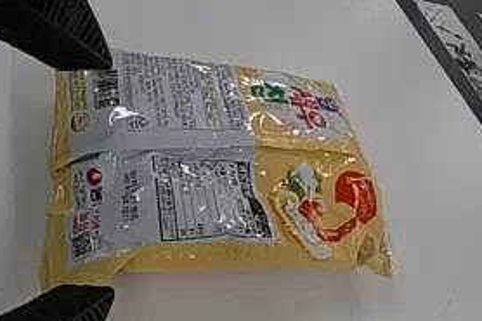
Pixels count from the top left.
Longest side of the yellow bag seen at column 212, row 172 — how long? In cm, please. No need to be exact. About 21cm
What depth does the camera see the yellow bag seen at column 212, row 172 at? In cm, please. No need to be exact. About 23cm
